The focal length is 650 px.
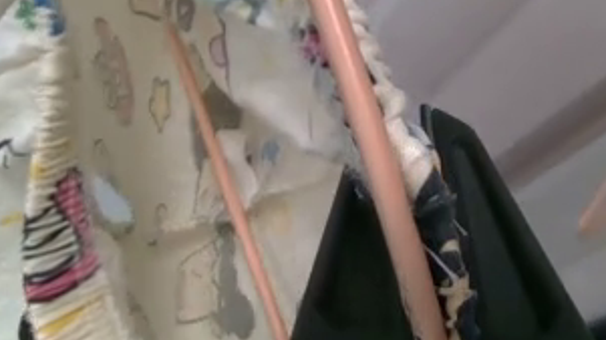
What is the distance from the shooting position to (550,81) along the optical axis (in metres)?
1.009

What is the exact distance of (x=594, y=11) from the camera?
0.911 m

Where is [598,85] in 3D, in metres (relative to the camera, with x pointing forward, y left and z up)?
(0.935, -0.441, 0.126)

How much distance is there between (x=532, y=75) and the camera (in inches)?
40.84

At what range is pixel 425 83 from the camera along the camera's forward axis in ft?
4.109

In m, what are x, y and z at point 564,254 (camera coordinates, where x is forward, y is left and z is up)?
(1.071, -0.440, -0.141)

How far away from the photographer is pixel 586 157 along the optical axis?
38.73 inches

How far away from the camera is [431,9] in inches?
47.35

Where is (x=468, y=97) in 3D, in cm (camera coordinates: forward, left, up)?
(117.1, -30.2, 13.3)

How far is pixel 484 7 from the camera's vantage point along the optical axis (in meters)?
1.089

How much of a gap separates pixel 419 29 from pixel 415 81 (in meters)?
0.102

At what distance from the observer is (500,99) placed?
110.8 centimetres

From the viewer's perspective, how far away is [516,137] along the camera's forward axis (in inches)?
43.21
